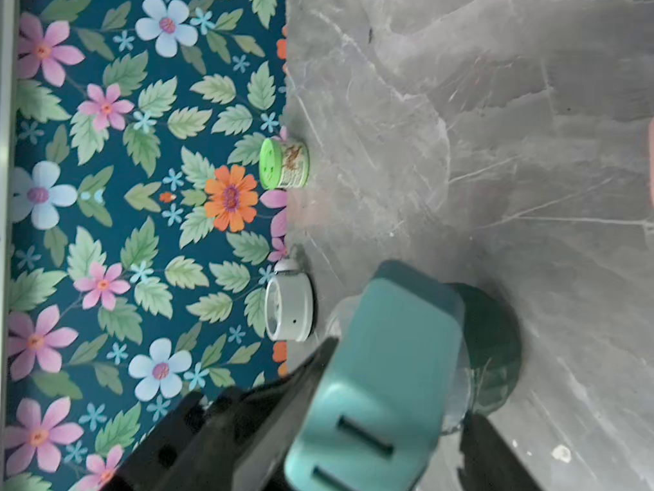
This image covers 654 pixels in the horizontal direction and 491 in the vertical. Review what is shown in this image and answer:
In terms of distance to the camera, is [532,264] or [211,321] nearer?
[532,264]

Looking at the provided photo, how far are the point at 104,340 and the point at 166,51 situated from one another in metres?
0.423

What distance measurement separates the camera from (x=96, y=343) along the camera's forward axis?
66.8 centimetres

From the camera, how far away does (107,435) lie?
2.270 feet

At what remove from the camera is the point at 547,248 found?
0.873ft

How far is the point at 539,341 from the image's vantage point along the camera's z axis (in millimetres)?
277

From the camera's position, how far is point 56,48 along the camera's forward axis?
59.3cm

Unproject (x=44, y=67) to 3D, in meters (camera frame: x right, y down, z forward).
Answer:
(-0.396, -0.235, 0.589)

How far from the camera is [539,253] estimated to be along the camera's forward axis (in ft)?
0.890

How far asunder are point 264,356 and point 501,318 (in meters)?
0.568

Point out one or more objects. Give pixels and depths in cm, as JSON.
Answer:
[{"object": "worktop", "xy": [631, 18], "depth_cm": 20.9}]

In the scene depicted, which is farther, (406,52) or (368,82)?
(368,82)

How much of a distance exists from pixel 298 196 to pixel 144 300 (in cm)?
29.0

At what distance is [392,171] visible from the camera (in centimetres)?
41.1

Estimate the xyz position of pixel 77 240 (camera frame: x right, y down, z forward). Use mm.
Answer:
(-362, -10, 638)

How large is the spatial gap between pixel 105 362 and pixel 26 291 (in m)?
0.147

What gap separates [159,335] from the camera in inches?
27.86
